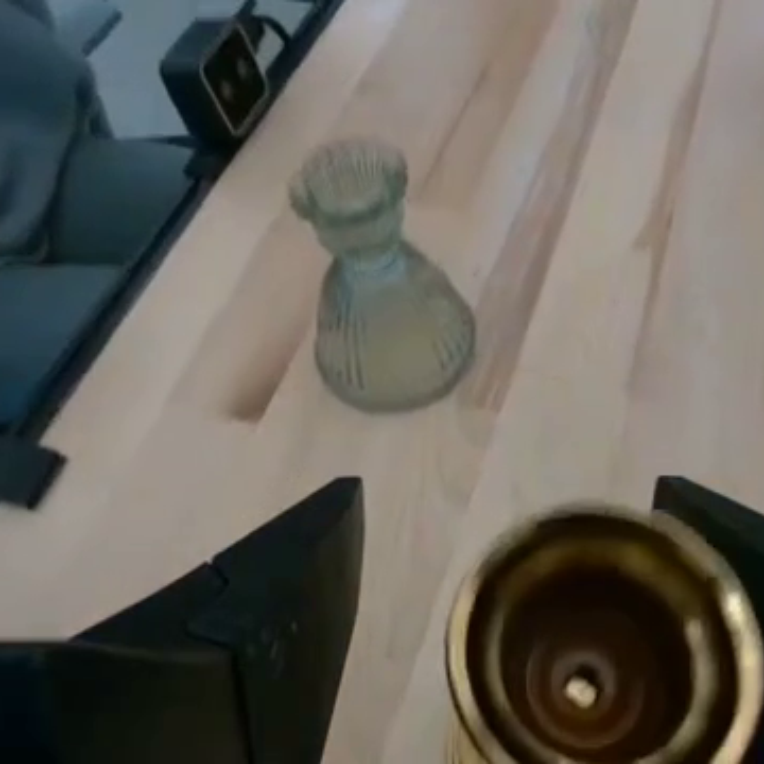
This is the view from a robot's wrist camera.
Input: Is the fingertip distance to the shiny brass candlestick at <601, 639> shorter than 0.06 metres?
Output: yes
